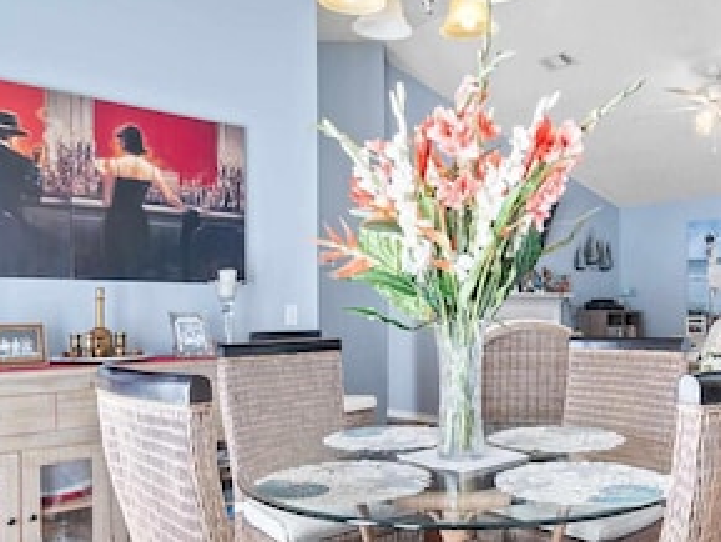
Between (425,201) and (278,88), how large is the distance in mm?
2483

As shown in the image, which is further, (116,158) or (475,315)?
(116,158)

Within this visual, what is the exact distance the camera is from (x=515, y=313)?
6.50 m

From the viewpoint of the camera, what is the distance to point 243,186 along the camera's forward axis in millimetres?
3732

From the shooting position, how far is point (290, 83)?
385 cm

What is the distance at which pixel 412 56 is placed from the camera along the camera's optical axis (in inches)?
228

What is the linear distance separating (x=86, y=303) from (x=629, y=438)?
2.35m

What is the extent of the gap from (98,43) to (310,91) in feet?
3.31

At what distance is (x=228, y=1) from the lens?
12.2 feet

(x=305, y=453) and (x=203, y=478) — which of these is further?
(x=305, y=453)

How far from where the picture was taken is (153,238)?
11.4 feet

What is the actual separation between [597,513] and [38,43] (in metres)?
2.95

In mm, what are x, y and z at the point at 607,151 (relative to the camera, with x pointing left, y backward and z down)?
(-2357, -6684, -1124)

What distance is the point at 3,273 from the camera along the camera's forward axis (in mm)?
3100

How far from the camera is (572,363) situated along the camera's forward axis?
7.40 feet

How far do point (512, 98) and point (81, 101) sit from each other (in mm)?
3730

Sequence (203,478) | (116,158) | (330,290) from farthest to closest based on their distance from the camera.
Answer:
(330,290) → (116,158) → (203,478)

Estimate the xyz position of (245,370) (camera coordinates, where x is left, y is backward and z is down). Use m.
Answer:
(0.32, -2.17, 0.30)

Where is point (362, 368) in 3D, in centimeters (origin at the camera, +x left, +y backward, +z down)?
(-4, -517, 70)

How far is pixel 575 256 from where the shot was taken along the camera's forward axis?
731 centimetres

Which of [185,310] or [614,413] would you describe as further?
[185,310]

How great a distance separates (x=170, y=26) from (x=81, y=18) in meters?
0.39

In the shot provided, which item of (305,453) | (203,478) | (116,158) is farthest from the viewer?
(116,158)
